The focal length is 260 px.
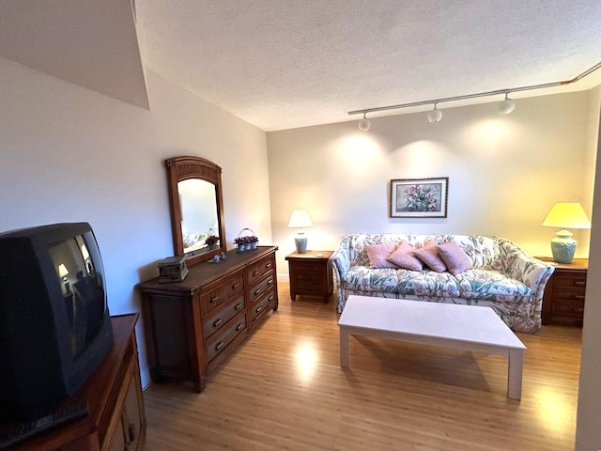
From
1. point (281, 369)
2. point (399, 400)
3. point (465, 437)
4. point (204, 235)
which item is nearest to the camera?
point (465, 437)

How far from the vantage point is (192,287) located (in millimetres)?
1848

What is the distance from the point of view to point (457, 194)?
3.48 metres

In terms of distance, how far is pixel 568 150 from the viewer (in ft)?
10.1

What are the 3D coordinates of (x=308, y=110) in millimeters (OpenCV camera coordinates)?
(101, -1450, 3242)

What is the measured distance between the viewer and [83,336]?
101cm

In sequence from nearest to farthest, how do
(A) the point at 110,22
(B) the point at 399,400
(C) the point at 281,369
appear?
(A) the point at 110,22 → (B) the point at 399,400 → (C) the point at 281,369

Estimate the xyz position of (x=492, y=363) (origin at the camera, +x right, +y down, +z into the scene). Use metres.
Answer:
(1.65, 1.18, 2.21)

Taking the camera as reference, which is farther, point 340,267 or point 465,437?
point 340,267

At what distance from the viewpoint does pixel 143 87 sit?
176cm

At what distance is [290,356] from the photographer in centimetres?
238

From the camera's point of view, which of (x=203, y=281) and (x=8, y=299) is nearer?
(x=8, y=299)

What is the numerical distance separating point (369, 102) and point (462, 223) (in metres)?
2.04

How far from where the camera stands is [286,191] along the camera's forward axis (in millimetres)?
4207

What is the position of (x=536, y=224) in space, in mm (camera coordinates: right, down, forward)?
(2994, -18, 3262)

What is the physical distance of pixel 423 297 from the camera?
9.45 ft

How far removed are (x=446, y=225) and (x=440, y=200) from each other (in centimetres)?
35

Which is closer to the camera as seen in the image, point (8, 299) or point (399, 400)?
point (8, 299)

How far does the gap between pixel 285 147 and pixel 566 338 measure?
401cm

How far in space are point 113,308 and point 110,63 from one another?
1.55 meters

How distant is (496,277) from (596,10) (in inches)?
90.4

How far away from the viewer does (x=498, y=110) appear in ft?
10.3

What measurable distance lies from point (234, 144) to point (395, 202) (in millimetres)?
2373
